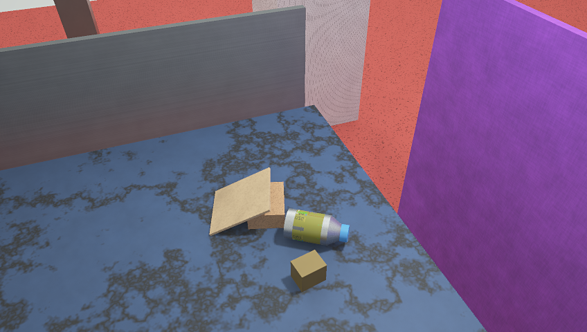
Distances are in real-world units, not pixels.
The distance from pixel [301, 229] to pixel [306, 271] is 85 mm.
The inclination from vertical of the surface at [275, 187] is 90 deg.
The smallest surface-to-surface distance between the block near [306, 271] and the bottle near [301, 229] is 31 mm.
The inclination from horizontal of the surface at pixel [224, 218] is 28 deg.
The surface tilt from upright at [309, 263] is 90 deg.
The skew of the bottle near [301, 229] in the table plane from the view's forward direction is 76 deg.
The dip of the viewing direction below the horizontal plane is 40 deg.
